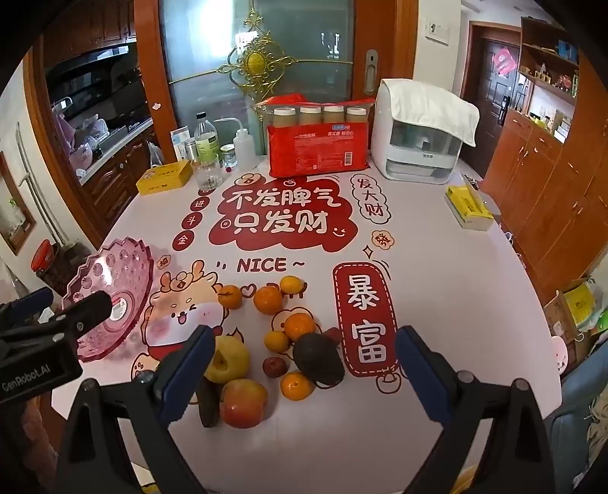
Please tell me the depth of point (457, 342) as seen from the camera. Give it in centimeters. 31.9
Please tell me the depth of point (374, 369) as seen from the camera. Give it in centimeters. 30.5
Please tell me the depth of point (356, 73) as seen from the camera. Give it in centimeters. 52.6
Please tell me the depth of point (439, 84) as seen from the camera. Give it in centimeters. 52.4
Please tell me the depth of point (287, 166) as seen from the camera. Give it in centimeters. 58.9
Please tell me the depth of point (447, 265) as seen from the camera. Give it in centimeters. 42.3
